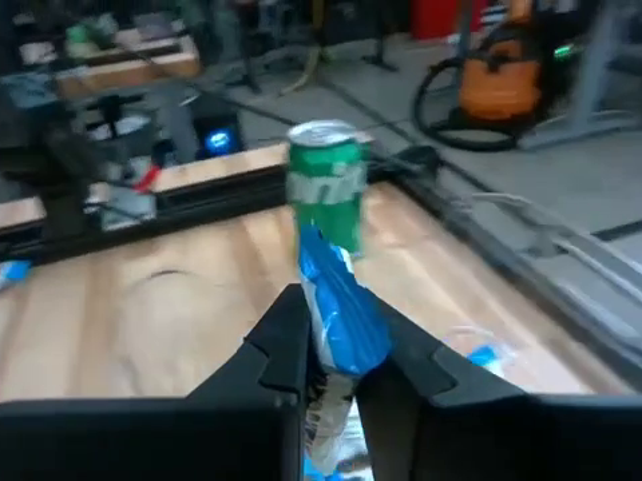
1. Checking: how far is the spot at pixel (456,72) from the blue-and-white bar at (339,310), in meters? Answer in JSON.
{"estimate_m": 3.365}
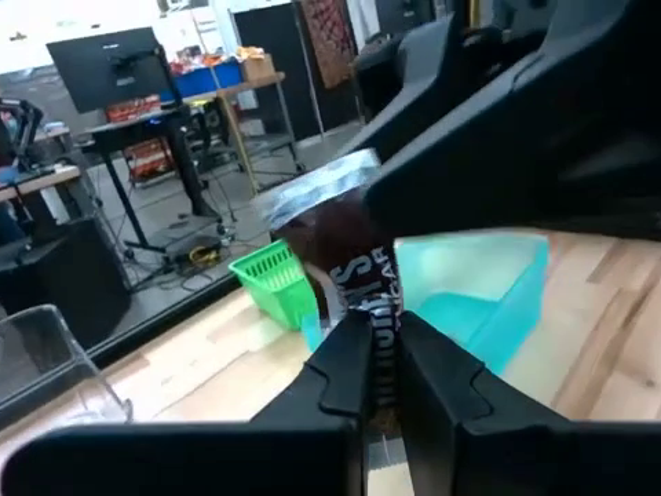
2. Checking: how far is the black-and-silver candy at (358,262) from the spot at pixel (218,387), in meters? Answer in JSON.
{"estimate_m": 0.338}
